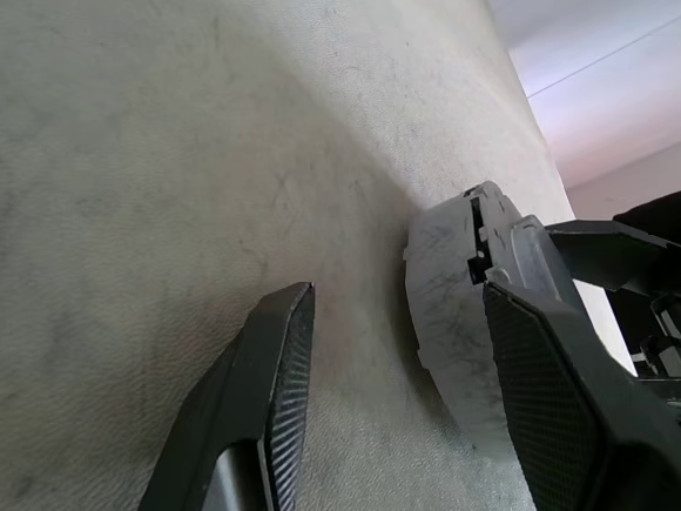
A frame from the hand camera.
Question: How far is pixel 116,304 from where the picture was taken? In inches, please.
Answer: 3.2 in

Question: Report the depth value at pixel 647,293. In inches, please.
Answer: 7.5 in

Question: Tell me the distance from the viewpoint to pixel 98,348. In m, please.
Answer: 0.076 m

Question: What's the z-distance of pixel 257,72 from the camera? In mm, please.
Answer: 137 mm

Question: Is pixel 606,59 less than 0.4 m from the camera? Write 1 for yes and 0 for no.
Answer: 0

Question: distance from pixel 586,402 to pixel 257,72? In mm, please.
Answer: 121 mm

